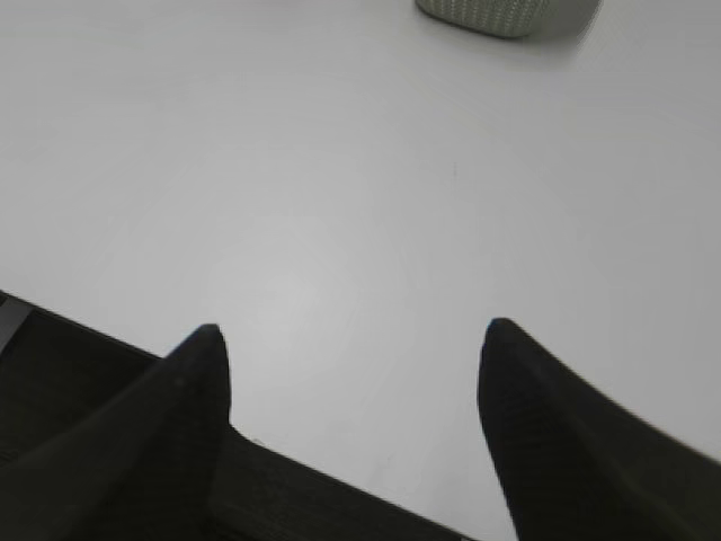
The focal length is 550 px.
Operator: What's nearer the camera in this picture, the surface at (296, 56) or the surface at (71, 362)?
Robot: the surface at (296, 56)
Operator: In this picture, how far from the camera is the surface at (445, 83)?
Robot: 0.465 m
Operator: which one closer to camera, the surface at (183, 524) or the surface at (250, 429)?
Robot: the surface at (183, 524)
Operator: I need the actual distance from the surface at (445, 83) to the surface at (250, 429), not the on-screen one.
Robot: 0.313 m
